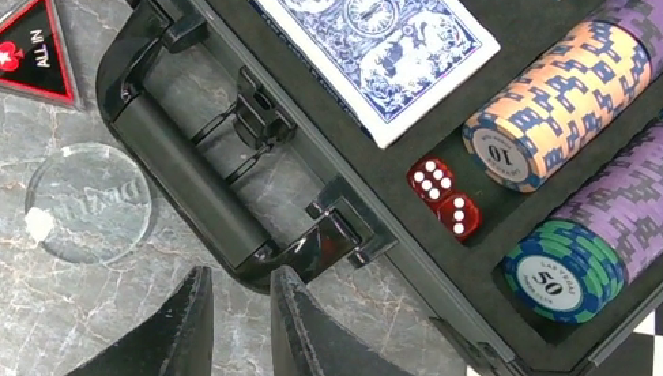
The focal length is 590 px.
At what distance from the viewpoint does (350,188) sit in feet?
0.78

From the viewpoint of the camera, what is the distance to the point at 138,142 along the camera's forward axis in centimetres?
25.8

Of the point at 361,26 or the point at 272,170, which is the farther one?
the point at 272,170

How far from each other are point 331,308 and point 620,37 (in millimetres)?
166

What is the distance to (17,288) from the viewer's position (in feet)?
0.82

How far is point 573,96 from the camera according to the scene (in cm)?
24.6

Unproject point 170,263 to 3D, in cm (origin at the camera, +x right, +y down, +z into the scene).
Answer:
(-7.6, 3.6, 26.9)

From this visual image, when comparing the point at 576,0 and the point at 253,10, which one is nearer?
the point at 253,10

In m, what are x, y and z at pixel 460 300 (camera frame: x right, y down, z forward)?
(0.050, 0.044, 0.238)

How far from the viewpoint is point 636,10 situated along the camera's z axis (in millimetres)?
263

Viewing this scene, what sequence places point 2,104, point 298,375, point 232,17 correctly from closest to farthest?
1. point 298,375
2. point 232,17
3. point 2,104

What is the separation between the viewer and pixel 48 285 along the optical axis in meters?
0.26

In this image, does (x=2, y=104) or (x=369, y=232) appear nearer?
(x=369, y=232)

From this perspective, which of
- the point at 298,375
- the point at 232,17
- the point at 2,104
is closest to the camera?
the point at 298,375

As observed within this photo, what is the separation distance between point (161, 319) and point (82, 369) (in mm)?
23

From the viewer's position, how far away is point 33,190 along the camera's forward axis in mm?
258

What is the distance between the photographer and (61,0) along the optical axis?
0.927 ft

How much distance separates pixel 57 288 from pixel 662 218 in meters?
0.25

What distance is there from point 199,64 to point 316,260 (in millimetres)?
117

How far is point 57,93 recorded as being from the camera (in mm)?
266

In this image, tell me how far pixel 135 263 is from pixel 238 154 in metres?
0.07

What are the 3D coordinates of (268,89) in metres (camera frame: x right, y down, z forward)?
(-0.026, -0.040, 0.240)

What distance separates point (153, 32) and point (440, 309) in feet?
0.56
